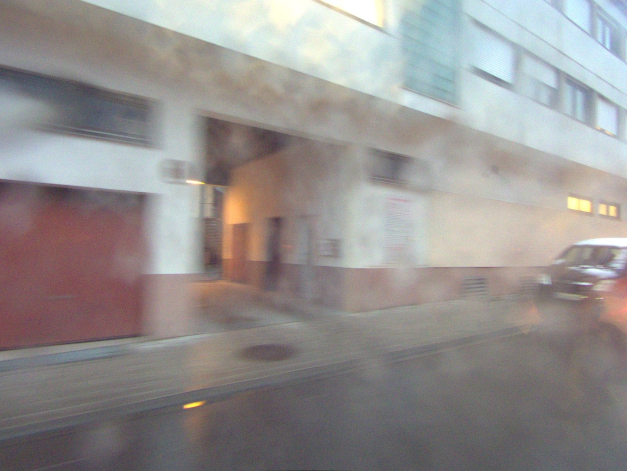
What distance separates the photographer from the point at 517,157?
39.3 feet

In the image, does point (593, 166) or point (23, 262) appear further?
point (593, 166)

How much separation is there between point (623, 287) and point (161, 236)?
9111 millimetres

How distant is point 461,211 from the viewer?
33.6 ft

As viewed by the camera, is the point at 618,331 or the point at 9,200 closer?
the point at 9,200

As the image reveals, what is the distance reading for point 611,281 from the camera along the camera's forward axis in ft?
26.0

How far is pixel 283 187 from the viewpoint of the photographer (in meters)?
10.6

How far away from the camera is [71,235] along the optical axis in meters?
5.46

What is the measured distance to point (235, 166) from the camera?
13315 mm

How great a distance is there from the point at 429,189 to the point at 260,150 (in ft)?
16.5

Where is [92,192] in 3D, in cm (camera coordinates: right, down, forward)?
(-317, -59, 551)

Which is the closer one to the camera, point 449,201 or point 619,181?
point 449,201

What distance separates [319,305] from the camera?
8882 millimetres

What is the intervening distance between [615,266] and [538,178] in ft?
17.0

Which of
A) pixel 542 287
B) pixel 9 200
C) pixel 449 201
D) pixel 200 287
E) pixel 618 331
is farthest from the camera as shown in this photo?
pixel 200 287

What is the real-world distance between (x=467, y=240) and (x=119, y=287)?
27.8ft

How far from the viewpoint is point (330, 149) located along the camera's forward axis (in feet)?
29.1

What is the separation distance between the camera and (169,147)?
19.6 ft

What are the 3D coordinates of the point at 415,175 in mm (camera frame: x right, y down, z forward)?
(2600, -1464, 9853)

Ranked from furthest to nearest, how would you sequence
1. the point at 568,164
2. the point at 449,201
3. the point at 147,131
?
the point at 568,164, the point at 449,201, the point at 147,131

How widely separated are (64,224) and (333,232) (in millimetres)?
5139

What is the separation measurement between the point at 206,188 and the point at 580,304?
2160 cm

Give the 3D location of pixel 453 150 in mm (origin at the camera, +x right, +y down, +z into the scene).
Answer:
(3670, -2128, 10125)
